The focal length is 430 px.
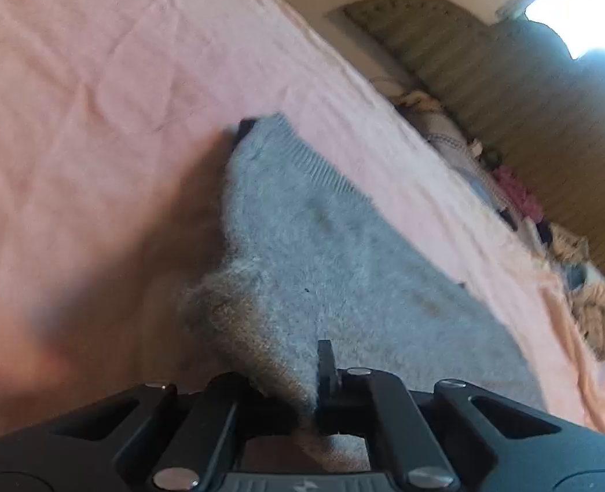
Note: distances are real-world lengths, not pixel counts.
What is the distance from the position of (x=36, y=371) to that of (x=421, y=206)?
18.92 inches

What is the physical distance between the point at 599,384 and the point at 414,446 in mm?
1000

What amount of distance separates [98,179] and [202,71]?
0.555ft

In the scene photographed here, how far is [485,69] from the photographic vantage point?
4.554 feet

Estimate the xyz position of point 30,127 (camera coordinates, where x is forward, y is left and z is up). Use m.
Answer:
(0.173, 0.130, 0.057)

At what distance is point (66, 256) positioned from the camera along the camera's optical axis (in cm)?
15.7

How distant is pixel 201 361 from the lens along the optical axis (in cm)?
17.5

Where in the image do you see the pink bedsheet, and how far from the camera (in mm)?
[20, 93], 177 mm

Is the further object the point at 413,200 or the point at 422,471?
the point at 413,200

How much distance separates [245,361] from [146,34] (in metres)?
0.290

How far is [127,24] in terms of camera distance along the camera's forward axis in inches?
11.01

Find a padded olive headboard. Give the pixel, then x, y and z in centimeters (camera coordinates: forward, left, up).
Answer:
[512, 93], at (143.5, -79.5, 57.7)

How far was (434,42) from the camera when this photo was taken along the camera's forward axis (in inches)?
52.91

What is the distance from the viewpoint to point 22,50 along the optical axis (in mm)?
190

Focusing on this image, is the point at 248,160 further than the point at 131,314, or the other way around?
the point at 248,160

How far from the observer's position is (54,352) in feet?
0.437

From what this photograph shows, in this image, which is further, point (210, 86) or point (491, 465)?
point (210, 86)

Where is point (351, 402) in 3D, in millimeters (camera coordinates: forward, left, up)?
(98, -12, -37)

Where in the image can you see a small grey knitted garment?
(338, 268)

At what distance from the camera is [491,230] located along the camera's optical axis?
2.485 ft
